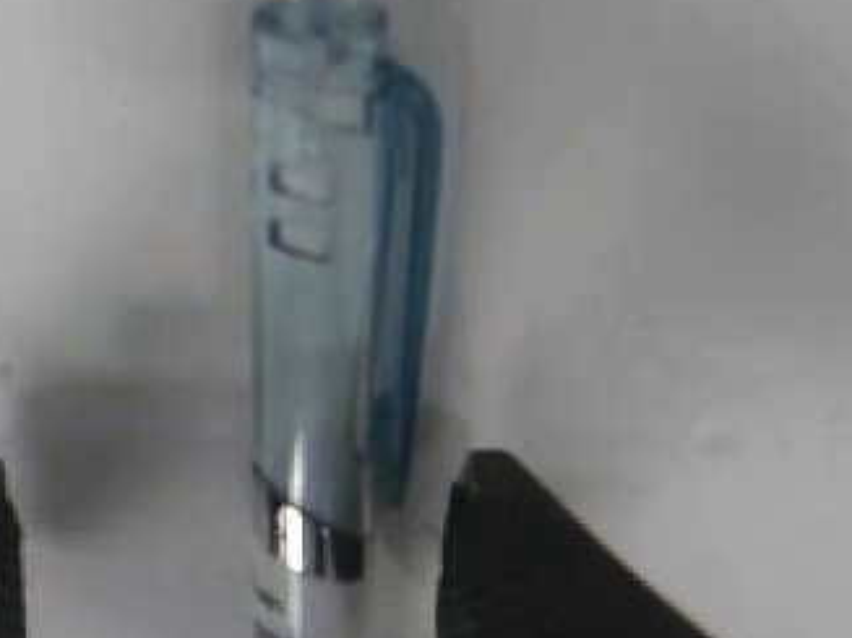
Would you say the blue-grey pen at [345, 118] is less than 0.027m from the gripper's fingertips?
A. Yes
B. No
B
